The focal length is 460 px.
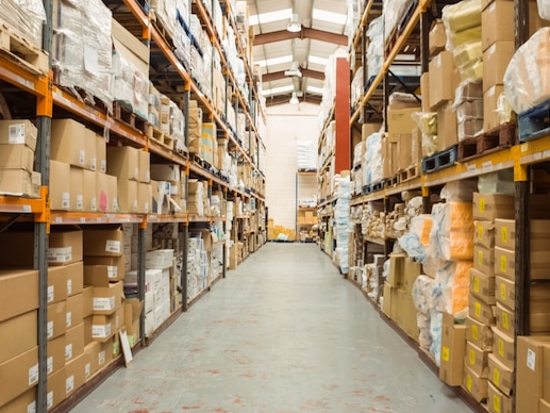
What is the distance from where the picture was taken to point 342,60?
35.8 ft

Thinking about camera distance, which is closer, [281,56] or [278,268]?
[278,268]

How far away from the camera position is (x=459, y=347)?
3.10 metres

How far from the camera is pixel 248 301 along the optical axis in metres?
6.63

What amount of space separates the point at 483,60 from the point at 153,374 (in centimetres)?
328

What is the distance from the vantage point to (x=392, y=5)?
5.44 meters

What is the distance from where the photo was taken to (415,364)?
12.6 feet

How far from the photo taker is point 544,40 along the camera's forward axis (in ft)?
7.17

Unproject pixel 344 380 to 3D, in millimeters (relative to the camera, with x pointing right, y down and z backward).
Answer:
(520, 1307, -3454)

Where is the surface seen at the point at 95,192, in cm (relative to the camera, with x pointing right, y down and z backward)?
(-125, -10, -325)

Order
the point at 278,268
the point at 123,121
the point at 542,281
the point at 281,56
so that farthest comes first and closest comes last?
the point at 281,56, the point at 278,268, the point at 123,121, the point at 542,281

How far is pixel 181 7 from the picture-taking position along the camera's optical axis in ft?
17.2

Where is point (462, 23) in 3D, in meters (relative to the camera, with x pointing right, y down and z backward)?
(1.37, -1.33, -3.35)

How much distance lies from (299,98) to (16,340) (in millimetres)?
22778

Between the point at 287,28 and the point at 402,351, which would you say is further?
the point at 287,28

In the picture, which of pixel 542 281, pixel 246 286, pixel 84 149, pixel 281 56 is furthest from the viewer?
pixel 281 56

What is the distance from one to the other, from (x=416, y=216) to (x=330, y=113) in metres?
8.14

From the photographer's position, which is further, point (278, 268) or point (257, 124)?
point (257, 124)

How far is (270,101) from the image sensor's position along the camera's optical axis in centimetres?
2411

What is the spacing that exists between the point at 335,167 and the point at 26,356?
9044 millimetres

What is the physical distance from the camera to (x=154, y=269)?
4.89 meters

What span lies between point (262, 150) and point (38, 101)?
16.1 meters

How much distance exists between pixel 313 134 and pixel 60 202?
69.7 ft
